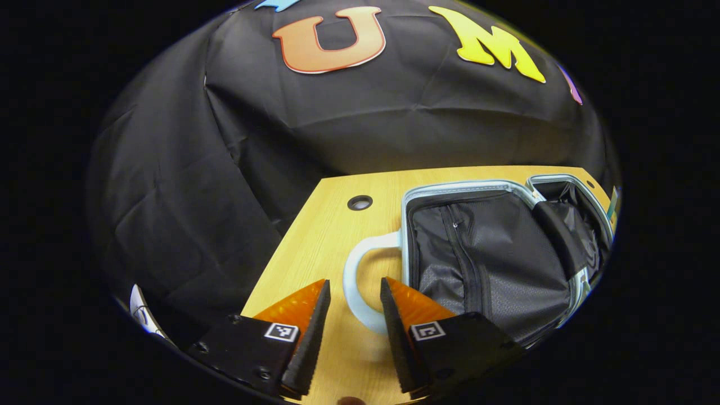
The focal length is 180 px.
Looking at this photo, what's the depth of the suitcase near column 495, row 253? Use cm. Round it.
About 15 cm.
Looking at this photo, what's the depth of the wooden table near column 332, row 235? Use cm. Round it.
About 28 cm.
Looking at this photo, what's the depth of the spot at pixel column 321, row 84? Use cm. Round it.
About 30 cm.
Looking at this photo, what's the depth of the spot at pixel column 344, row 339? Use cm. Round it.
About 14 cm.
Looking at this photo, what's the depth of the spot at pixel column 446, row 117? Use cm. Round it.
About 31 cm.
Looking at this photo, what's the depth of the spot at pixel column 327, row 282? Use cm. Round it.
About 14 cm.
